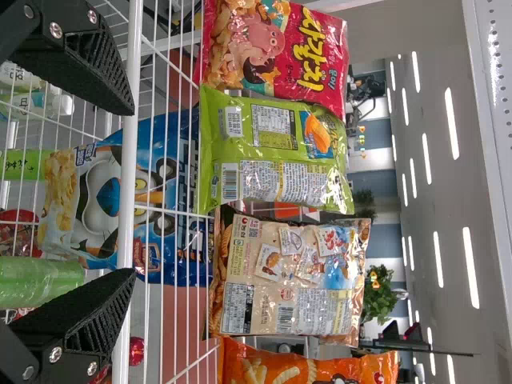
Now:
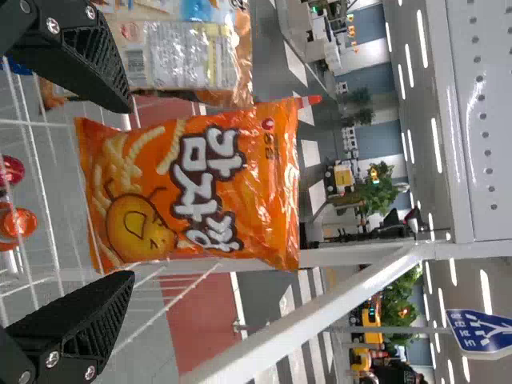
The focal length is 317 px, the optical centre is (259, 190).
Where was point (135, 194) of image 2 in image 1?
out of view
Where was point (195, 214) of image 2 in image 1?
out of view
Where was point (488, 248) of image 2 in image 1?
out of view
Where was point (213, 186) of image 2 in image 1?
out of view
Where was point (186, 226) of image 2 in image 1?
out of view
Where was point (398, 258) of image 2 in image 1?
out of view
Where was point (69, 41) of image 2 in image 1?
on the gripper
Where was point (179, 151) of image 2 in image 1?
out of view
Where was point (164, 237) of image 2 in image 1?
out of view
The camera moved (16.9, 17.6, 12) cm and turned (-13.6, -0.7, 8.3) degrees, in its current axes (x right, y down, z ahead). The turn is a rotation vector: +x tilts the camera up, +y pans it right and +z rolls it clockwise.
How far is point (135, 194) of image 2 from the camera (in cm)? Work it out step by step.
Match in image 1: out of view, so can't triangulate
Estimated depth ~ 29.5 cm
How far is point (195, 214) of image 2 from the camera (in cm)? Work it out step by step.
Match in image 1: out of view, so can't triangulate
Estimated depth ~ 29.0 cm
